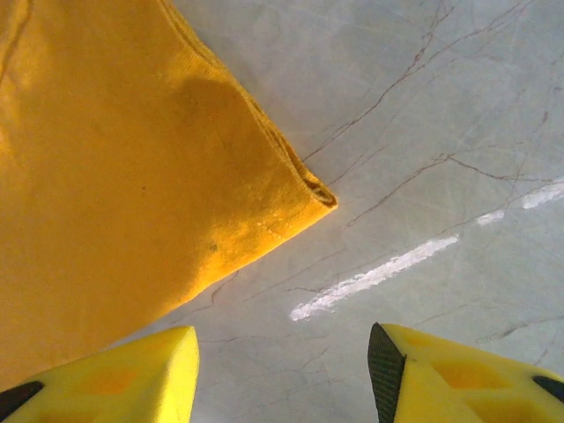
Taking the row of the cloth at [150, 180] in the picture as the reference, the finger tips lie below it.
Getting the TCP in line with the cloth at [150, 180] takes 5 cm left and 3 cm up.
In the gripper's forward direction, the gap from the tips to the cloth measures 5 cm.
